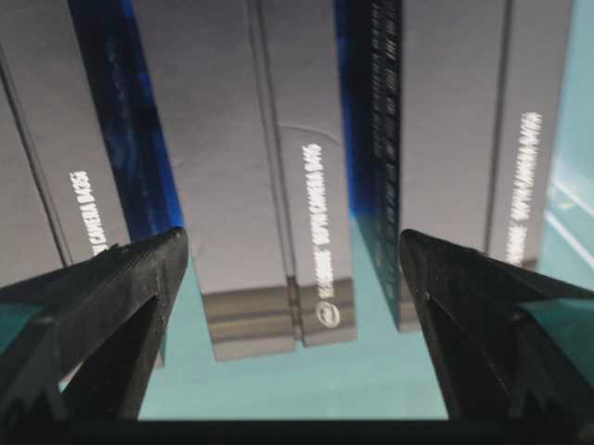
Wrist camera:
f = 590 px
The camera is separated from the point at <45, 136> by 17.6 cm.
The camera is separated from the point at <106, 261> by 12.9 cm.
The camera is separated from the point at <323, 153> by 18.7 cm.
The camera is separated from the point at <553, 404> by 8.6 cm.
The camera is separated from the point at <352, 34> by 24.1 cm.
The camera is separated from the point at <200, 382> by 26.9 cm.
